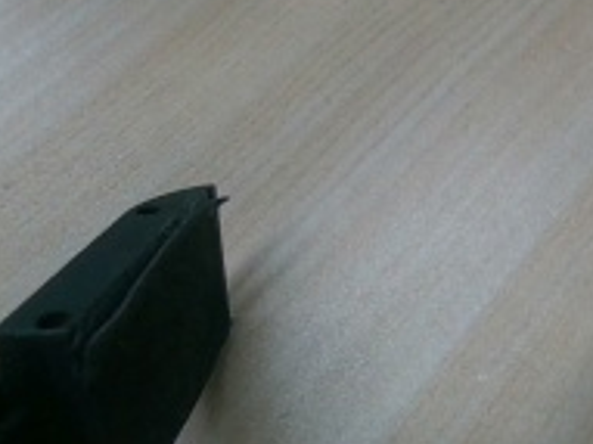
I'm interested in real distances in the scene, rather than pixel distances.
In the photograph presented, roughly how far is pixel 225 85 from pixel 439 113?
0.132 feet

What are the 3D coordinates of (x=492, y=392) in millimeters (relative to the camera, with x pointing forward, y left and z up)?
(96, -28, -25)

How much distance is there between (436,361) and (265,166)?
0.045 meters

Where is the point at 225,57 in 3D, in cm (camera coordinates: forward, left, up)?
(13.2, 1.3, 3.1)

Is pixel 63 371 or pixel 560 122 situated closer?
pixel 63 371

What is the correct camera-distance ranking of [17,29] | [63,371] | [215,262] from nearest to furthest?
[63,371] < [215,262] < [17,29]

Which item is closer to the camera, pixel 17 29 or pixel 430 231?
pixel 430 231

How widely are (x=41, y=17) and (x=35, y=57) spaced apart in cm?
1.1

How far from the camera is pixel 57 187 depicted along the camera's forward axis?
0.125 meters

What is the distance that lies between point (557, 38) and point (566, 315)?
55 millimetres

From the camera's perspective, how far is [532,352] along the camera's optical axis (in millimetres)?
98

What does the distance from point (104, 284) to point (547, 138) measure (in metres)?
0.079

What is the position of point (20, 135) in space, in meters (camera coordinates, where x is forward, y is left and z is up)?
(0.131, 0.048, 0.016)

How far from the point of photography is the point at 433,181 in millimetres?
113

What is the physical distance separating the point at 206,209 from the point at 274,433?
0.036 metres

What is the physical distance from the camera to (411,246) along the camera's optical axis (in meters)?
0.108

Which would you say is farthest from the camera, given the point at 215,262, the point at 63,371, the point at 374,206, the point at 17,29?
the point at 17,29

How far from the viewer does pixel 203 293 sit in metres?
0.086

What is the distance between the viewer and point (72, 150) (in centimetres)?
12.8

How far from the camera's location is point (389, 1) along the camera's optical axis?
0.432 ft

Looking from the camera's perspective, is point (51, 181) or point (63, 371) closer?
point (63, 371)

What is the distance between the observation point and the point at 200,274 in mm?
84

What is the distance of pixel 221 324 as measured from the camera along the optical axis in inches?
4.07
